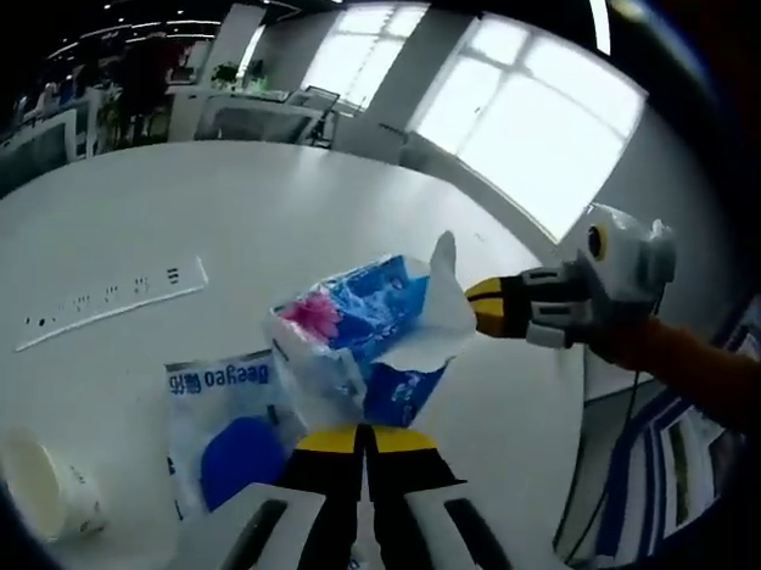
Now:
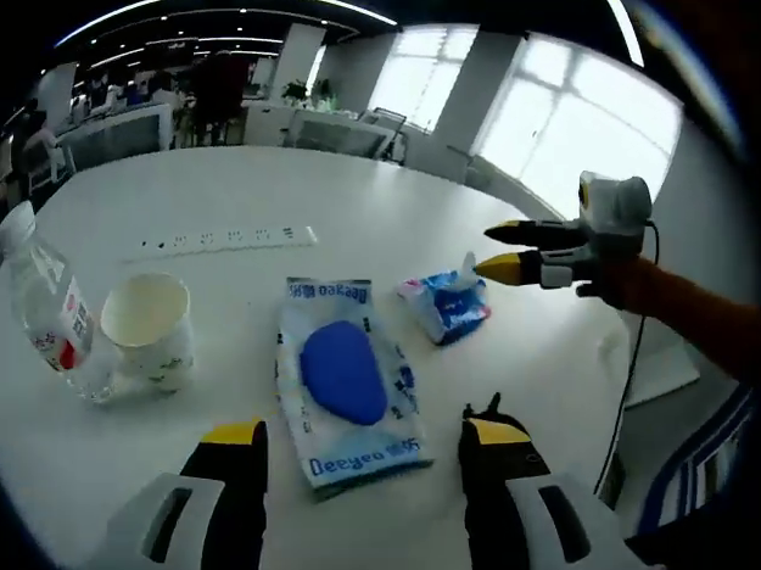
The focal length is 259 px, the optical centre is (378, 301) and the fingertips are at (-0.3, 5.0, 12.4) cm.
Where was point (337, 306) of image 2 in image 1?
[231, 398]
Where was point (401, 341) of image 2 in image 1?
[319, 426]
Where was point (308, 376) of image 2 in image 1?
[214, 506]
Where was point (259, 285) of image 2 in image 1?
[145, 366]
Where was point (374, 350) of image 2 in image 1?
[285, 445]
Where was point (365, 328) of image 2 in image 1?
[271, 419]
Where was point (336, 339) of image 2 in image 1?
[238, 444]
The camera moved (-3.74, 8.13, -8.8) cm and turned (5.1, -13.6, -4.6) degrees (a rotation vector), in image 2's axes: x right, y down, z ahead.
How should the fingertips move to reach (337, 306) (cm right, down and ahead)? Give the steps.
In image 1: (231, 398)
Lens distortion: too large to triangulate
Depth ~ 28.0 cm
Right of the camera = (x - centre x) * depth / focal length = (337 - 378) * 28.0 / 259 = -4.4 cm
Down from the camera = (y - centre y) * depth / focal length = (306 - 301) * 28.0 / 259 = 0.5 cm
From the fingertips = (right, down, depth) - fingertips = (-4.4, 0.5, 28.0) - (-0.3, 5.0, 12.4) = (-4.1, -4.5, 15.6) cm
If I closed now, would that point be between the fingertips? no
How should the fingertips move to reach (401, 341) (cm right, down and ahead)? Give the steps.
In image 1: (319, 426)
Lens distortion: too large to triangulate
Depth ~ 28.6 cm
Right of the camera = (x - centre x) * depth / focal length = (401 - 378) * 28.6 / 259 = 2.5 cm
Down from the camera = (y - centre y) * depth / focal length = (341 - 301) * 28.6 / 259 = 4.4 cm
From the fingertips = (right, down, depth) - fingertips = (2.5, 4.4, 28.6) - (-0.3, 5.0, 12.4) = (2.8, -0.6, 16.2) cm
If I closed now, would that point be between the fingertips? no
